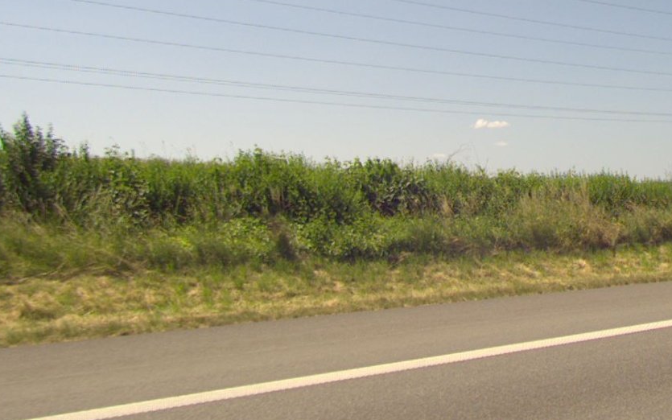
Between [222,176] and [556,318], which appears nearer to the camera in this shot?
[556,318]

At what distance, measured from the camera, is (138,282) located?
13089 mm

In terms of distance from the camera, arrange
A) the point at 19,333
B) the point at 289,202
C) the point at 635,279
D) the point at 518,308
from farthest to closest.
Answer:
the point at 289,202
the point at 635,279
the point at 518,308
the point at 19,333

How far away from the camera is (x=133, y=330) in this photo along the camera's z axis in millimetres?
10028

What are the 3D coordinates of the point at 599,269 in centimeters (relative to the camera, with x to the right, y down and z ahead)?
(602, 131, 1758)

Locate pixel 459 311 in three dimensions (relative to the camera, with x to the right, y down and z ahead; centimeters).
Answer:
(173, 136, 1104)

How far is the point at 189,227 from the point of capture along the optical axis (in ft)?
49.8

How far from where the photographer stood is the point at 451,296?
12793mm

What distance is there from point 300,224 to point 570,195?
8.70 meters

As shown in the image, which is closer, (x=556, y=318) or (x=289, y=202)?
(x=556, y=318)

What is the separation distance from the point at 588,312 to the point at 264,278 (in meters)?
5.62

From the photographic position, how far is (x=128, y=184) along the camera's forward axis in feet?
50.1

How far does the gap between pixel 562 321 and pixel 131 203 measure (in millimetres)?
8085

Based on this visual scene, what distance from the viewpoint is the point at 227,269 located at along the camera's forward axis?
553 inches

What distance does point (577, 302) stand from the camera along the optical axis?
38.1 feet

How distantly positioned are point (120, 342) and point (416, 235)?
830 centimetres

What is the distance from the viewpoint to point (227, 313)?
36.3 ft

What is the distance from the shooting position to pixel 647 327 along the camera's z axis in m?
9.25

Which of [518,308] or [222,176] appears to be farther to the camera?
[222,176]

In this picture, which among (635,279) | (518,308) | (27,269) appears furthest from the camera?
(635,279)

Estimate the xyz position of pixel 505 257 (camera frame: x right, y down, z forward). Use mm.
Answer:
(3713, 999, 17225)

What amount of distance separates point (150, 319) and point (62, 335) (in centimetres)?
107

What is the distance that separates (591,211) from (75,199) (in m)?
12.0
